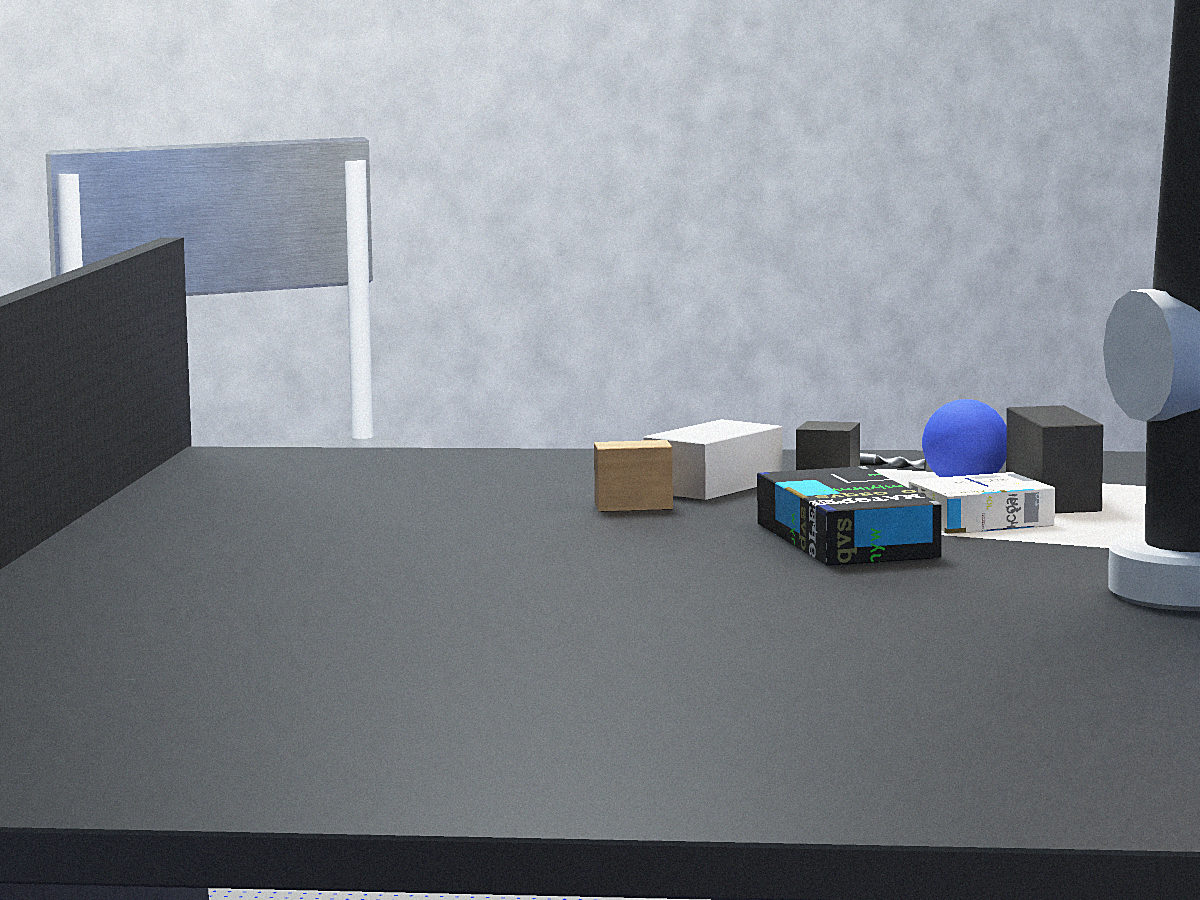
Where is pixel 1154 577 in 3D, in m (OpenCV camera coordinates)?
(0.362, 0.083, 1.925)

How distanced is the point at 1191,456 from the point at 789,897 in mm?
609

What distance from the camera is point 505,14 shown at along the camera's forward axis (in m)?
4.82

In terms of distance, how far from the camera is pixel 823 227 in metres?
5.14

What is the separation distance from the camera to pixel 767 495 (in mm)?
2203

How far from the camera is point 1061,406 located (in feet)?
7.67

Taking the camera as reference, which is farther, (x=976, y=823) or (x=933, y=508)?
(x=933, y=508)

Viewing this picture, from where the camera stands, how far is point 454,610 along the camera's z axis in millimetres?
1955

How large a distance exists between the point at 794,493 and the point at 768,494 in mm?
63

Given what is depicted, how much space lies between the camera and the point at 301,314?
473.6 cm

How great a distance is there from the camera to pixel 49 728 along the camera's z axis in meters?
1.67

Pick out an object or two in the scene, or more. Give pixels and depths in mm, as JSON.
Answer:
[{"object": "ball", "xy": [965, 439], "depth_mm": 2339}]

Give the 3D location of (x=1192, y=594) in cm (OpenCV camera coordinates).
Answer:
(38.5, 9.4, 191.6)

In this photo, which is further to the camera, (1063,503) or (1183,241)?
(1063,503)

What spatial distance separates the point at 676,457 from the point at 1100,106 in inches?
126.15

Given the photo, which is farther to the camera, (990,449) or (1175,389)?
(990,449)

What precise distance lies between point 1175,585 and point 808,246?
324.9 cm

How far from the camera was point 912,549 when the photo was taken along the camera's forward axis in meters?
2.09
